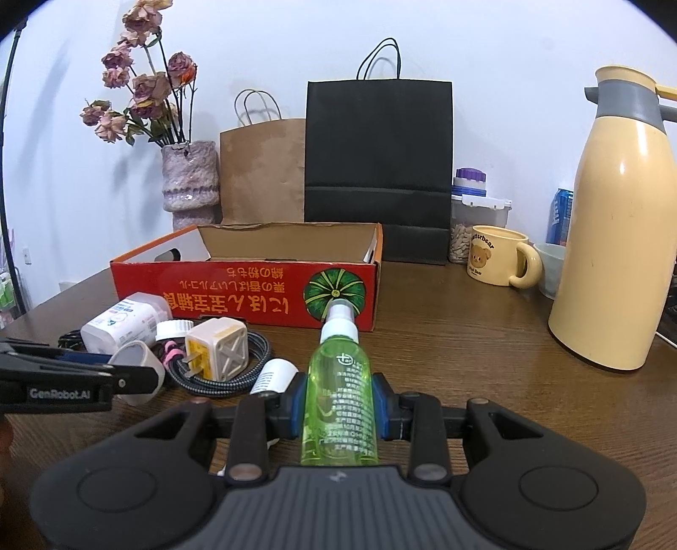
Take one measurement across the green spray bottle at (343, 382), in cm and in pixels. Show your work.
Physical span ≈ 2.7 cm
Endpoints: (307, 382), (370, 382)
Apparent span = 370 - 307 = 63 px
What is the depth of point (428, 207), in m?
0.51
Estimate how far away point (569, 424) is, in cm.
18.2
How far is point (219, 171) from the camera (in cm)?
63.4
